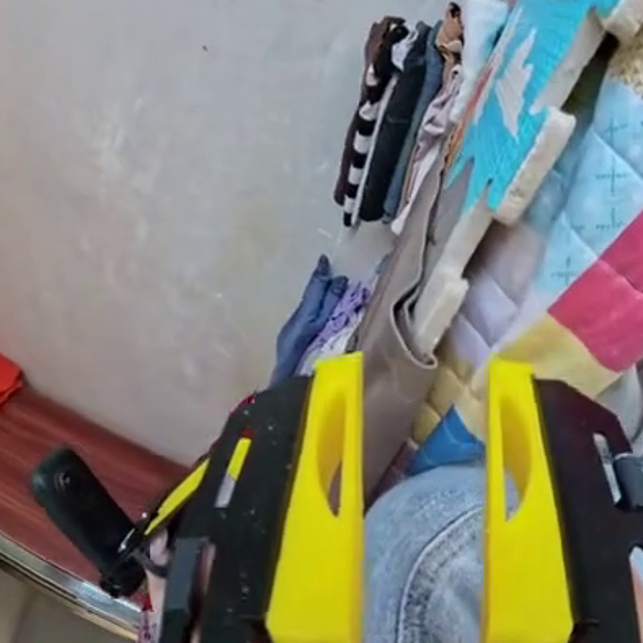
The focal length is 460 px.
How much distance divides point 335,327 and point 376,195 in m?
0.469

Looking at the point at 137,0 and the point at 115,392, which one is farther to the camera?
the point at 115,392

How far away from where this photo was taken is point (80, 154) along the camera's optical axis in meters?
1.521

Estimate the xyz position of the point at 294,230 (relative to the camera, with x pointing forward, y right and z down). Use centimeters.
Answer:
(154.0, -9.6, -30.3)

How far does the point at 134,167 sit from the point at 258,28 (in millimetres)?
631

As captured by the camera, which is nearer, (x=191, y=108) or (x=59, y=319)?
(x=191, y=108)

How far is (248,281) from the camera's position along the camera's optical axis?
5.524ft

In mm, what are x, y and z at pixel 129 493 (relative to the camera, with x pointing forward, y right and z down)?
(2108, -981, 818)

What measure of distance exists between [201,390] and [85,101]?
126.5cm

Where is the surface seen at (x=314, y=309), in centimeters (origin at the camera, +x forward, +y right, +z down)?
(135.8, -2.3, -3.6)

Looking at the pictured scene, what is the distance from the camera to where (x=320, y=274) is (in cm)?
149.5

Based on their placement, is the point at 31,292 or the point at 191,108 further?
the point at 31,292

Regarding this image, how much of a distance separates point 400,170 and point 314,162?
0.531 m

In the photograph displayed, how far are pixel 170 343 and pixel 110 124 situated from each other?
89.8 centimetres

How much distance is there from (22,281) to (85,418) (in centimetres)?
81.6

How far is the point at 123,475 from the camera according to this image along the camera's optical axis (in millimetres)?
2173

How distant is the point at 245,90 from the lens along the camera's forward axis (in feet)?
4.302

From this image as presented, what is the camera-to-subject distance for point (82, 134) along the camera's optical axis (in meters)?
1.480

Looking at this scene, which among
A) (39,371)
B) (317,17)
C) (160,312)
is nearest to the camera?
(317,17)

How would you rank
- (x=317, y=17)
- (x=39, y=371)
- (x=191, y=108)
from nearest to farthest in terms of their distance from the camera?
(x=317, y=17) → (x=191, y=108) → (x=39, y=371)

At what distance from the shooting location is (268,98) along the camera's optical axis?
131.3 centimetres

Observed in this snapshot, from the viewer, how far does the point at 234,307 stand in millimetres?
1759

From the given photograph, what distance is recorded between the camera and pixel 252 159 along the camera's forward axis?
143.2 centimetres
